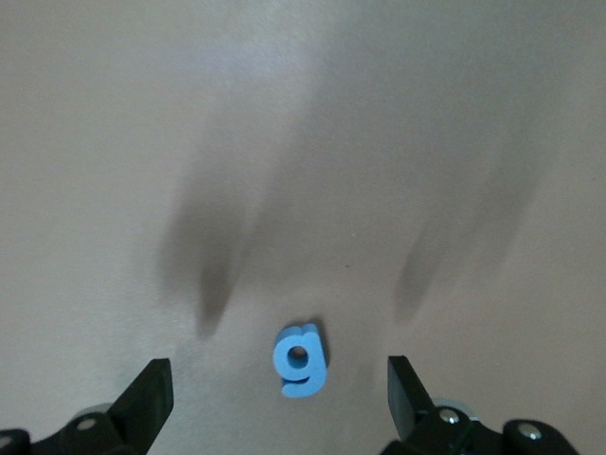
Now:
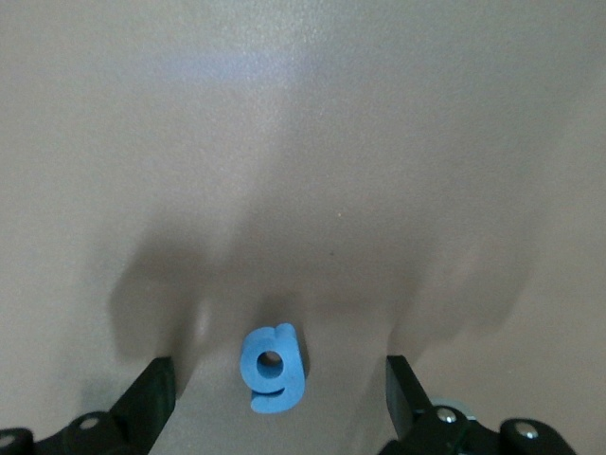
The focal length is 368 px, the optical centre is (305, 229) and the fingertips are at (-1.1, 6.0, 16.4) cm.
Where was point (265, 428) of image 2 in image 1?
[293, 411]
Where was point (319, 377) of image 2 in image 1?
[338, 368]
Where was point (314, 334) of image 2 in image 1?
[334, 332]
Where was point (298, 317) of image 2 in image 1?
[320, 318]
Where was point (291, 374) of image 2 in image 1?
[315, 365]
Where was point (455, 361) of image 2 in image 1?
[455, 358]
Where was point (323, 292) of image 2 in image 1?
[341, 298]
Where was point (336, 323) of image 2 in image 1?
[352, 323]
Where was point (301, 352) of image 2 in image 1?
[323, 347]
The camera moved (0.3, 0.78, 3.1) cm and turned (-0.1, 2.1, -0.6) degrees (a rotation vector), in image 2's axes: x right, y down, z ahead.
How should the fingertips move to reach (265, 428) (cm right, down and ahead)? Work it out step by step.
Same point in image 1: (293, 411)
Lens distortion: small
Without the rotation = (293, 411) rotated by (0.1, -2.1, 0.6) degrees = (278, 410)
Disparity in y = 410 − 428 = -18 px
Pixels from centre = 410 − 229 = 181 px
Depth = (focal length × move down − pixels from centre × move ahead) ÷ disparity = (368 × 0.78 − 181 × 3.1) ÷ (-18) = (287.04 − 561.1) ÷ (-18) = -274.06 ÷ (-18) = 15.2 cm
Right of the camera = (x − centre x) × depth ÷ focal length = (265 − 305) × 15.2 ÷ 368 = -1.7 cm
Down from the camera = (y − centre y) × depth ÷ focal length = (428 − 229) × 15.2 ÷ 368 = 8.2 cm
From the fingertips = (right, down, depth) − fingertips = (-1.7, 8.2, 15.2) − (-1.1, 6.0, 16.4) = (-0.6, 2.2, -1.2) cm
Is that point where the fingertips would close? no
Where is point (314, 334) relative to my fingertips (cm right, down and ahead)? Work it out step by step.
Same point in image 1: (334, 332)
Lens distortion: small
Without the rotation = (334, 332) rotated by (0.1, -2.1, 0.6) degrees = (319, 331)
Disparity in x = 319 − 314 = 5 px, too small to triangulate
Depth by eye ≈ 14.8 cm
Right of the camera = (x − centre x) × depth ÷ focal length = (314 − 305) × 14.8 ÷ 368 = 0.4 cm
Down from the camera = (y − centre y) × depth ÷ focal length = (334 − 229) × 14.8 ÷ 368 = 4.2 cm
From the fingertips = (right, down, depth) − fingertips = (0.4, 4.2, 14.8) − (-1.1, 6.0, 16.4) = (1.5, -1.8, -1.6) cm
Is that point where the fingertips would close? no
